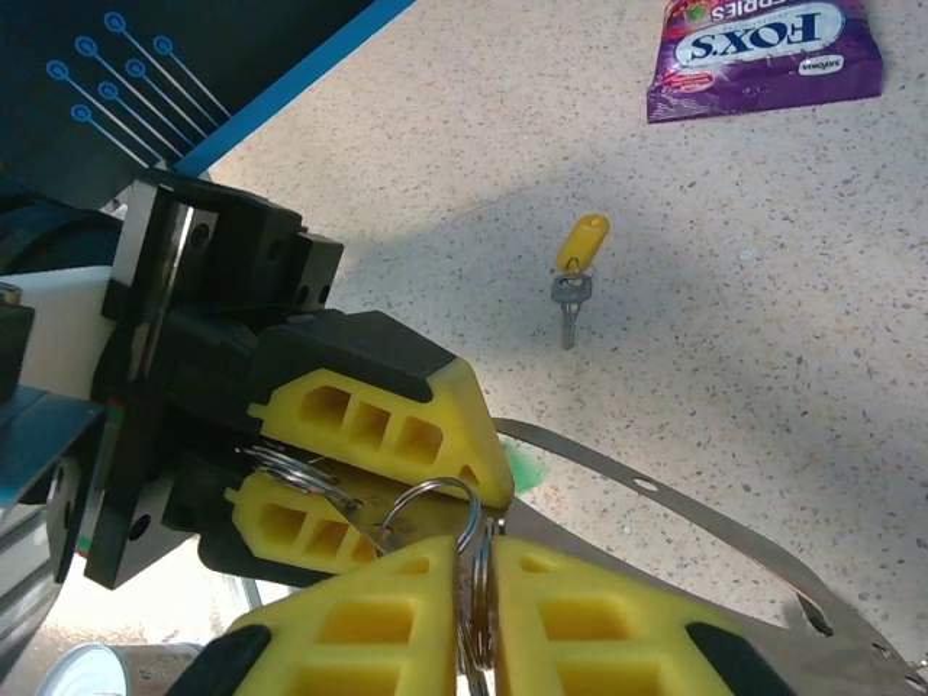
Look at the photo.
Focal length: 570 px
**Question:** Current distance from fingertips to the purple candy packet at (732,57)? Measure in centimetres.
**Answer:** 39.7 centimetres.

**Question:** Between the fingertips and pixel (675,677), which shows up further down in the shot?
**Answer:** Pixel (675,677).

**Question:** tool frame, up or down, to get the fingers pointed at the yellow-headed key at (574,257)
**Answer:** Down.

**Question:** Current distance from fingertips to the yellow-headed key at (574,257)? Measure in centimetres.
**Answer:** 30.4 centimetres.

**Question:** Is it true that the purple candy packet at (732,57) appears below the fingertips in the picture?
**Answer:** No.

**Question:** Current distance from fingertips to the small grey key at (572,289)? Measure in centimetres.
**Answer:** 29.2 centimetres.

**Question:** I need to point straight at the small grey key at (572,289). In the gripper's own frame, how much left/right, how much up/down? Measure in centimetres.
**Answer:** 6.6 centimetres right / 5.3 centimetres down.

